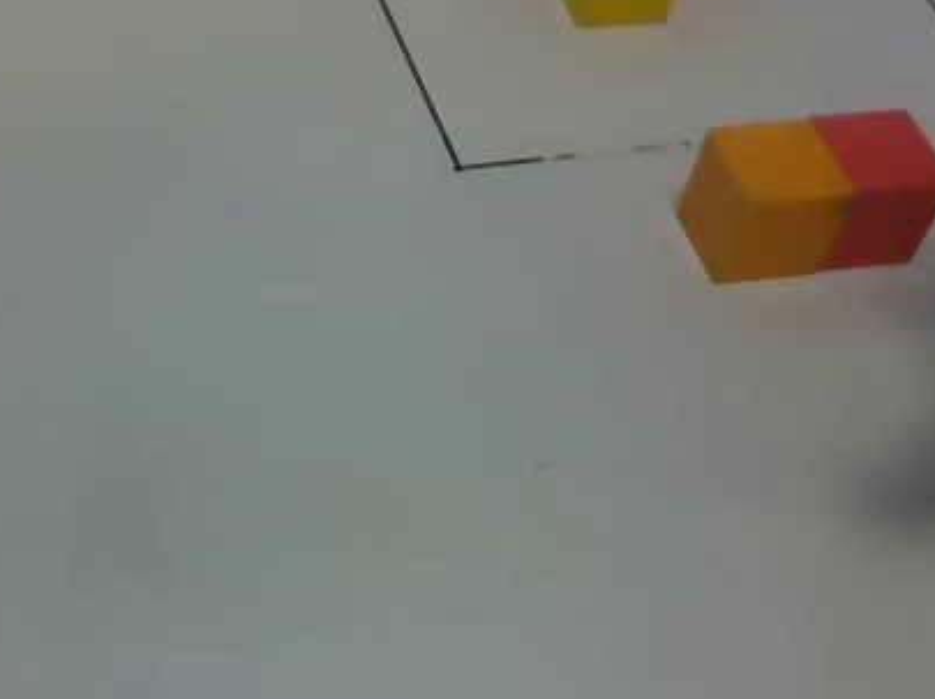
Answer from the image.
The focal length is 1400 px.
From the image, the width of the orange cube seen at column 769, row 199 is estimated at 61 mm.
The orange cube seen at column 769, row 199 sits 479 mm from the camera.
